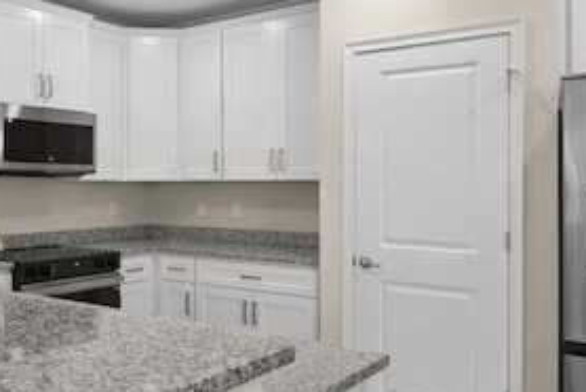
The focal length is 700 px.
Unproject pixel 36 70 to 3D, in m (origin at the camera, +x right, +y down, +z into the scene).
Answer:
(-1.54, -0.75, 4.10)

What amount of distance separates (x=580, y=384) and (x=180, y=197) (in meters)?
3.27

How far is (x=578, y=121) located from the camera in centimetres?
304

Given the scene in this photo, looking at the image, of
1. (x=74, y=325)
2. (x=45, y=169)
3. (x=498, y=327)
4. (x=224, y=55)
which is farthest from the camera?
(x=224, y=55)

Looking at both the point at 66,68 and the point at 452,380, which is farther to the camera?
the point at 66,68

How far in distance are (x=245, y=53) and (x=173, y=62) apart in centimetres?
60

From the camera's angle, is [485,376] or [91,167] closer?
[485,376]

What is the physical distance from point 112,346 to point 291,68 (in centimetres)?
361

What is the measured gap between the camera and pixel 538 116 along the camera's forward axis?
337 cm

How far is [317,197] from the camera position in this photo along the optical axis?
480 cm

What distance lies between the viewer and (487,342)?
3.45 m

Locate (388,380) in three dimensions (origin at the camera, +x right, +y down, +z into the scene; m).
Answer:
(0.50, 0.98, 3.73)

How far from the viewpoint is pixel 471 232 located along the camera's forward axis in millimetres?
3503

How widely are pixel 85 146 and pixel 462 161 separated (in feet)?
7.41

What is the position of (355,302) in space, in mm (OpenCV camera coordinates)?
(321, 578, 3800)

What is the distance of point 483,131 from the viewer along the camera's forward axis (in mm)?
3492

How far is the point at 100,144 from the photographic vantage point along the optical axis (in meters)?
4.63

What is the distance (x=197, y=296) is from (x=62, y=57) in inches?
68.3

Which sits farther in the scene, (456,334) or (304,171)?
(304,171)

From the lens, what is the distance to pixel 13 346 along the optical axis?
3.40 ft

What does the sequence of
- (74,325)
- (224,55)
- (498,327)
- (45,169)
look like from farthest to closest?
(224,55)
(45,169)
(498,327)
(74,325)

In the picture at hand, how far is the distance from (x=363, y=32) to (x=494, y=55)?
70 centimetres

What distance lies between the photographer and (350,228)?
12.6ft
